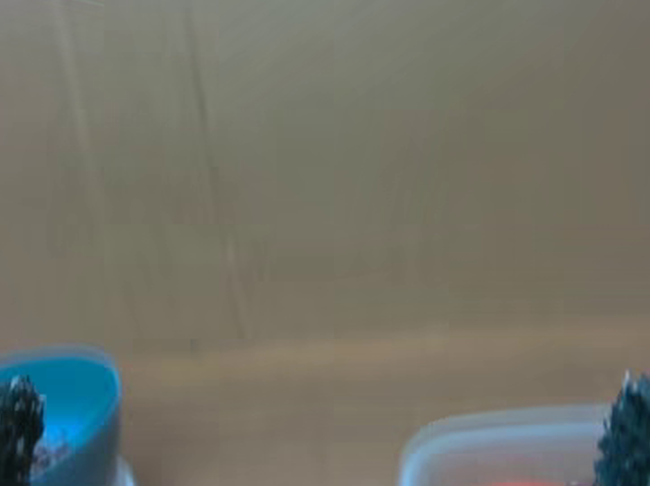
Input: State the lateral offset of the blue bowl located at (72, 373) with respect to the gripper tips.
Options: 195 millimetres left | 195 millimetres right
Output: 195 millimetres left
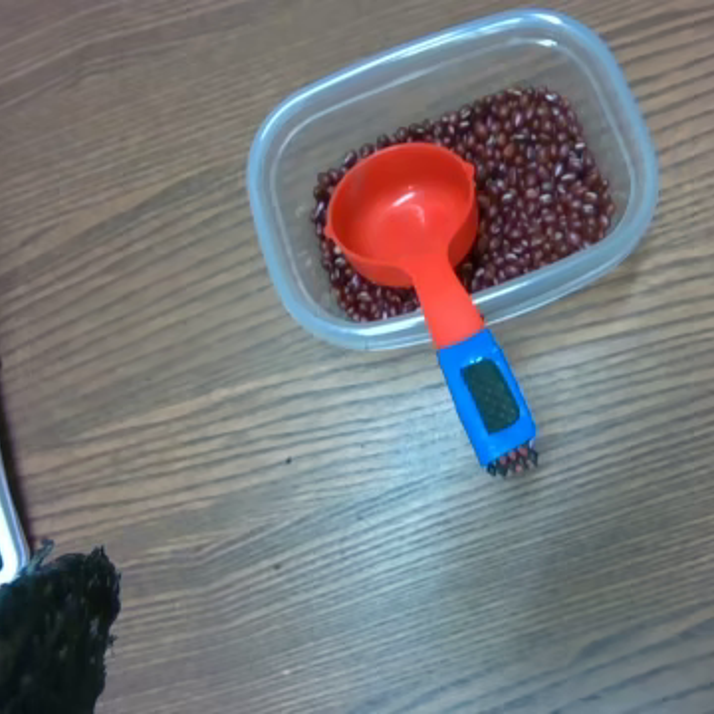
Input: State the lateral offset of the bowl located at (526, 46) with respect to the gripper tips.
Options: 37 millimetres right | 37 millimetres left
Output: 37 millimetres right
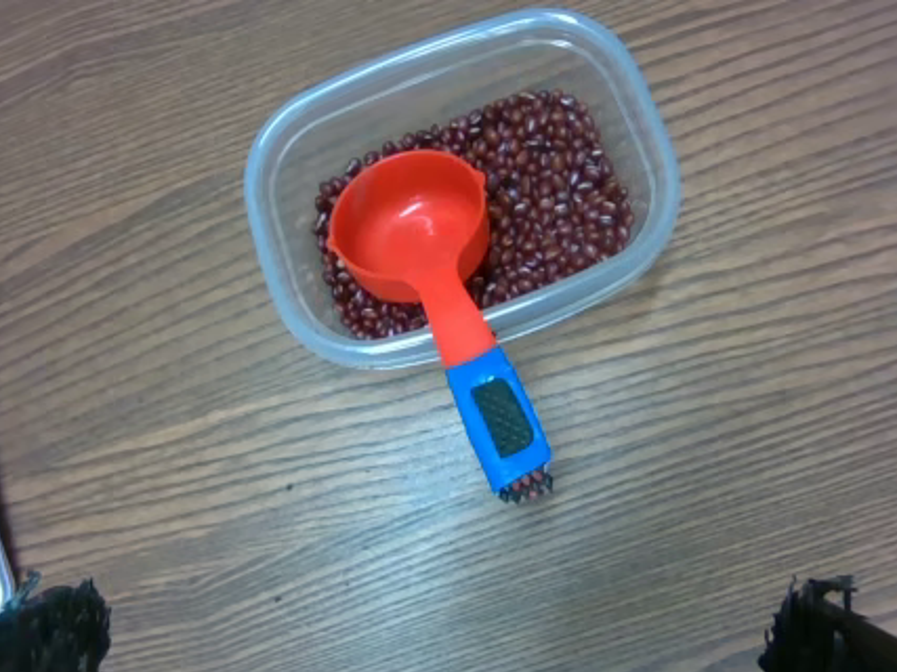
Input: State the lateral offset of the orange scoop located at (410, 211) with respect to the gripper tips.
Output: 16 millimetres left
